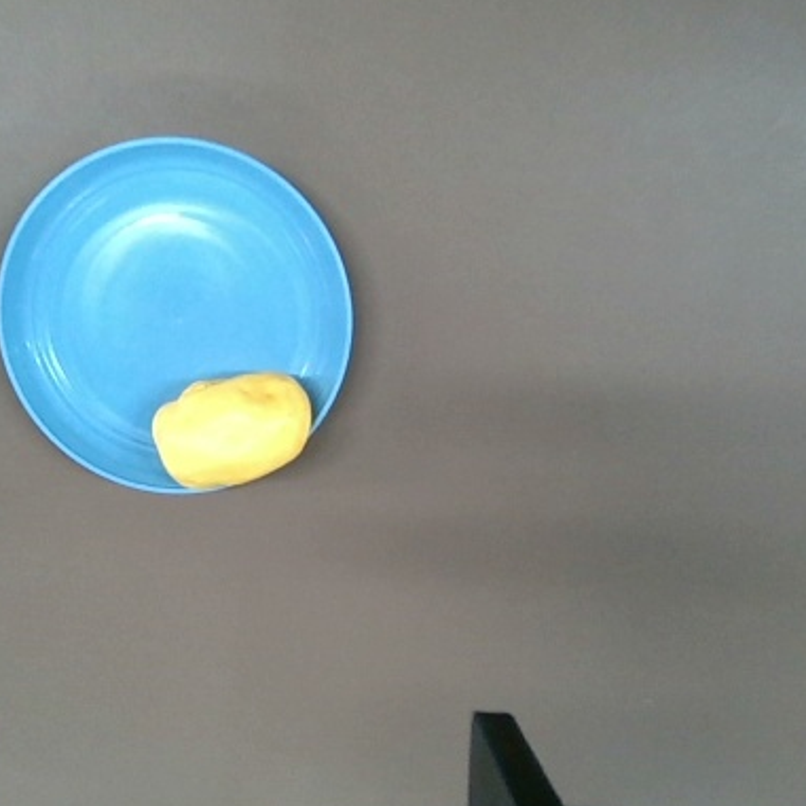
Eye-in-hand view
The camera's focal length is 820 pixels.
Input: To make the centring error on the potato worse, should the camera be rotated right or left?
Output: right
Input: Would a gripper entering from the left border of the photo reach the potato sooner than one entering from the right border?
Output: yes
